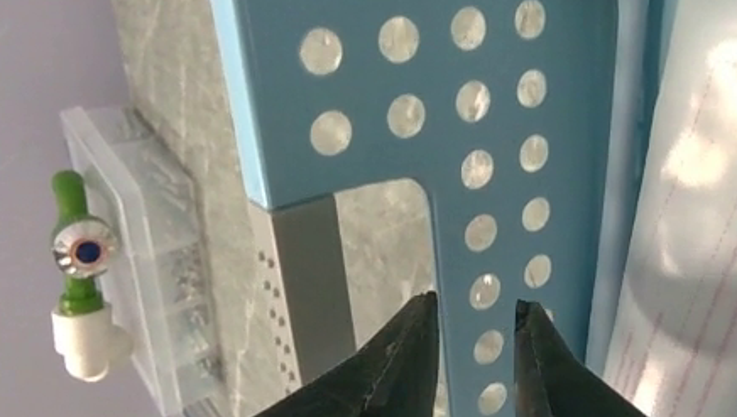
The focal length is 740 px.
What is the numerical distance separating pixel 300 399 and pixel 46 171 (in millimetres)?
594

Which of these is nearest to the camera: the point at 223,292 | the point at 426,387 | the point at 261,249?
the point at 426,387

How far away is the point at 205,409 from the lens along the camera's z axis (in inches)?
26.44

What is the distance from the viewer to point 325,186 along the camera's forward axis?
0.14 m

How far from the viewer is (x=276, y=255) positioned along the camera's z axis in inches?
5.55

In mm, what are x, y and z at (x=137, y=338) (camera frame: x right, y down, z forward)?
(-163, 95, 568)

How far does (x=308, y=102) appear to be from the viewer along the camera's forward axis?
13.5cm

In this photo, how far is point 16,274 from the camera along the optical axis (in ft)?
2.15

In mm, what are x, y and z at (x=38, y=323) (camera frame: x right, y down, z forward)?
(-278, 99, 686)

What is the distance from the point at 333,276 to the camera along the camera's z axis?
0.15 metres

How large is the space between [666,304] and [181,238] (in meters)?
0.40

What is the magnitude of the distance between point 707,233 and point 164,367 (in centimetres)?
48.9

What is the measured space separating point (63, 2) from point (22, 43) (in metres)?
0.04

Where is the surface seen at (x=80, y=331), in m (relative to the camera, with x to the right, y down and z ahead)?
(-0.196, 0.086, 0.552)

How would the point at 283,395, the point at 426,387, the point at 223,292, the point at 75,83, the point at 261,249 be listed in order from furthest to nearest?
the point at 75,83 > the point at 223,292 > the point at 283,395 > the point at 261,249 > the point at 426,387

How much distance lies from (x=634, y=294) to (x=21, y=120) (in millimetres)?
556

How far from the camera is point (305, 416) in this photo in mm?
86

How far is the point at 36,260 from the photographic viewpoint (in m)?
0.66

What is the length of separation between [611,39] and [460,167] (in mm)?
45

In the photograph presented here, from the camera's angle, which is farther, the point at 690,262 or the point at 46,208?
the point at 46,208

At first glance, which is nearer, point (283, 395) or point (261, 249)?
point (261, 249)

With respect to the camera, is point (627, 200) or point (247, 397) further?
point (247, 397)

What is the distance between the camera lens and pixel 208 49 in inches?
15.61
